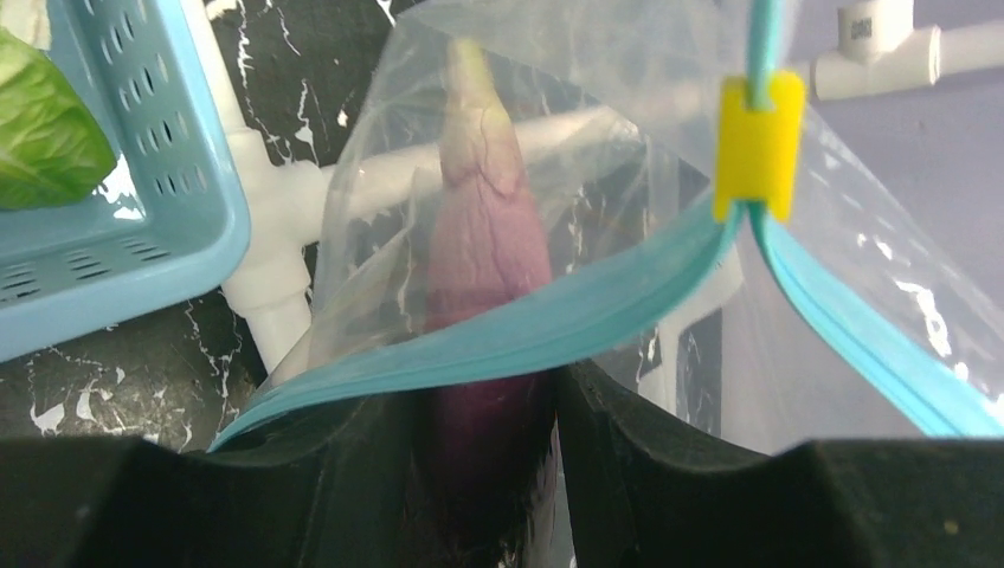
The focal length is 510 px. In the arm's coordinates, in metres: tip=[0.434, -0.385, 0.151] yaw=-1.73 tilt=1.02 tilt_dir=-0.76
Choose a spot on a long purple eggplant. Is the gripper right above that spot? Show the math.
Long purple eggplant: at (486, 446)
Going straight down, the gripper lands at: (306, 306)
Offset right in the picture ≈ -0.021 m, after correcting for the viewing angle (in raw pixels, the point is right of the landing spot)
Offset up in the picture ≈ -0.015 m
Picture right, in the arm's axes = (cos(yaw), sin(yaw)) = (cos(-1.73), sin(-1.73)) = (-0.159, -0.987)
Picture up, in the arm's axes = (-sin(yaw), cos(yaw)) = (0.987, -0.159)
Move = offset right × picture right + offset up × picture up = -0.021 × (-0.159, -0.987) + (-0.015) × (0.987, -0.159) = (-0.011, 0.023) m
Target = tip + move = (0.434, -0.385) + (-0.011, 0.023) = (0.423, -0.362) m
Length of the move = √((-0.011)² + 0.023²) = 0.025 m
Lined up (within 0.02 m)? 0.025 ≥ 0.02, so no
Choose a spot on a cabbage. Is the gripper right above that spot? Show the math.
Cabbage: at (57, 154)
Going straight down, the gripper lands at: (306, 306)
Offset right in the picture ≈ -0.089 m
Offset up in the picture ≈ 0.057 m
Picture right, in the arm's axes = (cos(yaw), sin(yaw)) = (cos(-1.73), sin(-1.73)) = (-0.159, -0.987)
Picture up, in the arm's axes = (-sin(yaw), cos(yaw)) = (0.987, -0.159)
Move = offset right × picture right + offset up × picture up = -0.089 × (-0.159, -0.987) + 0.057 × (0.987, -0.159) = (0.070, 0.079) m
Target = tip + move = (0.434, -0.385) + (0.070, 0.079) = (0.504, -0.306) m
Length of the move = √(0.070² + 0.079²) = 0.106 m
Lined up (within 0.02 m)? 0.106 ≥ 0.02, so no
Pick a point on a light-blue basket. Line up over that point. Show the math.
Light-blue basket: at (120, 271)
Going straight down, the gripper lands at: (306, 306)
Offset right in the picture ≈ -0.080 m
Offset up in the picture ≈ 0.024 m
Picture right, in the arm's axes = (cos(yaw), sin(yaw)) = (cos(-1.73), sin(-1.73)) = (-0.159, -0.987)
Picture up, in the arm's axes = (-sin(yaw), cos(yaw)) = (0.987, -0.159)
Move = offset right × picture right + offset up × picture up = -0.080 × (-0.159, -0.987) + 0.024 × (0.987, -0.159) = (0.036, 0.075) m
Target = tip + move = (0.434, -0.385) + (0.036, 0.075) = (0.470, -0.310) m
Length of the move = √(0.036² + 0.075²) = 0.083 m
Lined up before moving (within 0.02 m)? 0.083 ≥ 0.02, so no
